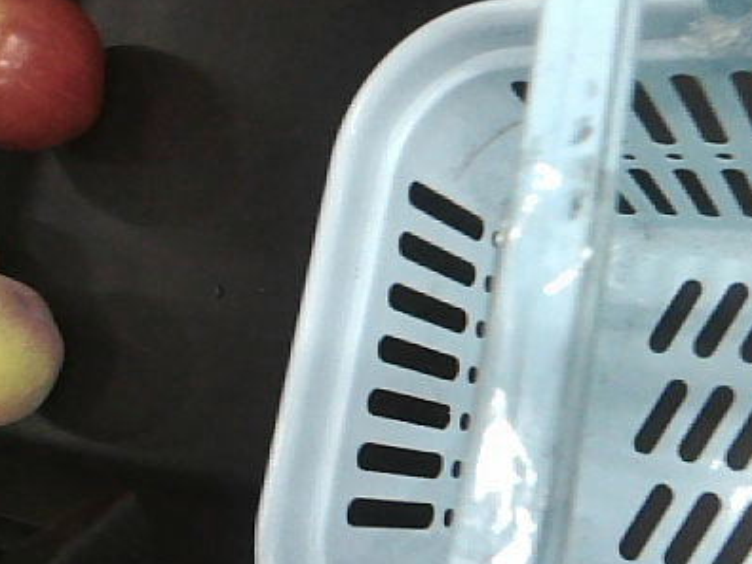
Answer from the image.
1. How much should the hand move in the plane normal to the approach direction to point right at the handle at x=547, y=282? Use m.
The gripper should go 0.008 meters right and 0.031 meters up.
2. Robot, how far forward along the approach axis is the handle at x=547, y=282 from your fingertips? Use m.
0.015 meters ahead.
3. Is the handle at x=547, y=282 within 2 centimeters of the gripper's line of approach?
no
